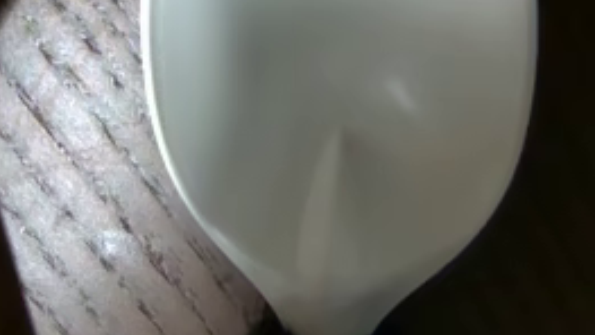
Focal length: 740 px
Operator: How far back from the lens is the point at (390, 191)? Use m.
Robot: 0.083 m
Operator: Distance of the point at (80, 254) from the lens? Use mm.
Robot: 94 mm
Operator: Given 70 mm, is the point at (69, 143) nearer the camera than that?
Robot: no
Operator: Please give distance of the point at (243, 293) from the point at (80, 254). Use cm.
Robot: 2.1 cm
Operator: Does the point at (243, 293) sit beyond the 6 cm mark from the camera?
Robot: yes
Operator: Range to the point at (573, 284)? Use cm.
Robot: 9.2 cm
